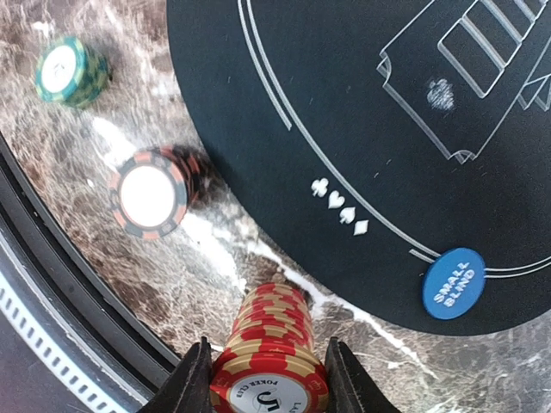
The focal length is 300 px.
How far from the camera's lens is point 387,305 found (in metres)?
0.164

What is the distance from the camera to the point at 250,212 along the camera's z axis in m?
0.159

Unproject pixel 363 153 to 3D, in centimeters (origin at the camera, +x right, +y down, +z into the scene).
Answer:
(5.2, -2.9, 15.3)

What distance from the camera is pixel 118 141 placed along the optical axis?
159 mm

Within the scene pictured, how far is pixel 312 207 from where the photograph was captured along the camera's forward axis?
158 mm

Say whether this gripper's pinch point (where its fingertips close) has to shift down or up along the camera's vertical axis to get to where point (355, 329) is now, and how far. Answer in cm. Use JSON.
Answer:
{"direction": "down", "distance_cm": 2.5}

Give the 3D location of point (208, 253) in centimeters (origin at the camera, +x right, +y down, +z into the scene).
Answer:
(-3.4, 2.7, 16.6)

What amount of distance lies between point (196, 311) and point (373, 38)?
0.639 feet

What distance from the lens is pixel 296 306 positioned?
0.454 ft

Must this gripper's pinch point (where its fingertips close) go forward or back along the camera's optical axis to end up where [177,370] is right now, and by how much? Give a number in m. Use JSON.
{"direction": "back", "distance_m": 0.022}

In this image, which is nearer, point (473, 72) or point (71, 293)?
point (473, 72)

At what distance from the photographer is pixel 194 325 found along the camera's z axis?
0.567ft

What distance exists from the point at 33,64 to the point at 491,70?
0.323m

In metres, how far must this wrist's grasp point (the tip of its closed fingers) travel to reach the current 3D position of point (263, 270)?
0.074

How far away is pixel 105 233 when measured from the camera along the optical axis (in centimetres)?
16.7

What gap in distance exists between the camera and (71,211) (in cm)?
16.6

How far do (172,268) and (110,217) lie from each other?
51mm

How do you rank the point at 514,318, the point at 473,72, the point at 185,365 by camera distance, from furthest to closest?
the point at 514,318
the point at 473,72
the point at 185,365

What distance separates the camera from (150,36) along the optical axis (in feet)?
0.491

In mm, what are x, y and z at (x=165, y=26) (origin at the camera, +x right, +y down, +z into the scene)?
(-62, -110, 149)

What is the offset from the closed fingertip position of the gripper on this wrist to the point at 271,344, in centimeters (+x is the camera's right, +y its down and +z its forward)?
(0.1, -1.0, -1.0)

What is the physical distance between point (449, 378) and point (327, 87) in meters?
0.229

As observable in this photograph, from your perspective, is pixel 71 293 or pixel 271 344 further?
pixel 71 293

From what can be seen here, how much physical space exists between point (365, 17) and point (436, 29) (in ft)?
0.158

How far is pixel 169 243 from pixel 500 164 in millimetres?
216

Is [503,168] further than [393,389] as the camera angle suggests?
No

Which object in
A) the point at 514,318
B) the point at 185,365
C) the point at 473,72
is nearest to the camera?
the point at 185,365
